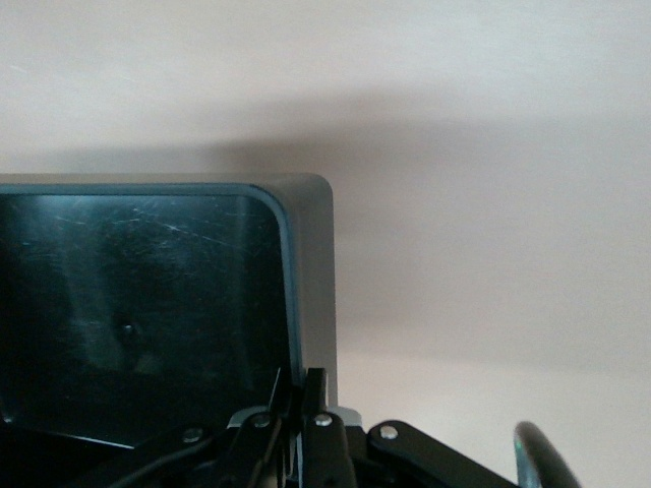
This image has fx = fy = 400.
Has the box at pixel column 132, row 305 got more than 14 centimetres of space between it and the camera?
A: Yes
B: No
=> A
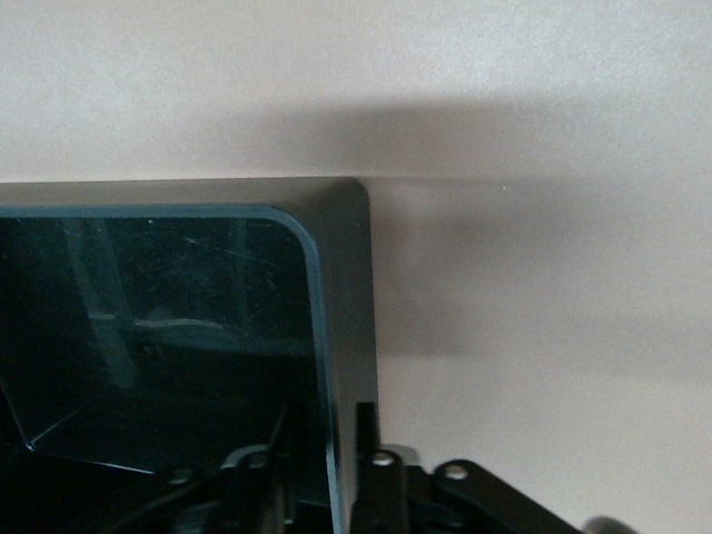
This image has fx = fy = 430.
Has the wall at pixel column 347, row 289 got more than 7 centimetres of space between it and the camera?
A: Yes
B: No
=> A
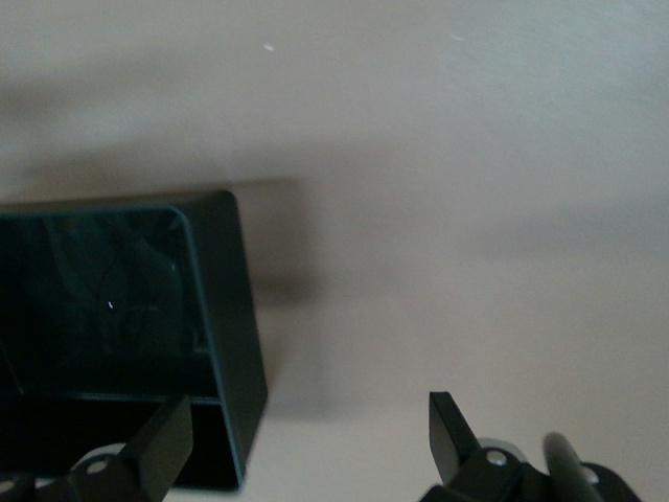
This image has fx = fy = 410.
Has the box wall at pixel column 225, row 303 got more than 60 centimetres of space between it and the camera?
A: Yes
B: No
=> B
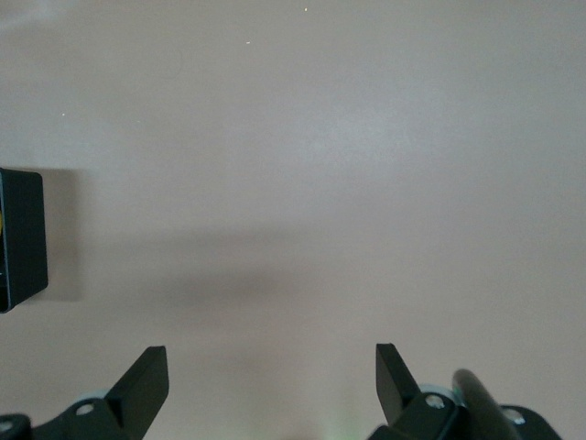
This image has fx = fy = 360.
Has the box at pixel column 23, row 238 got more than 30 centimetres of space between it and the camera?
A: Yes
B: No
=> A
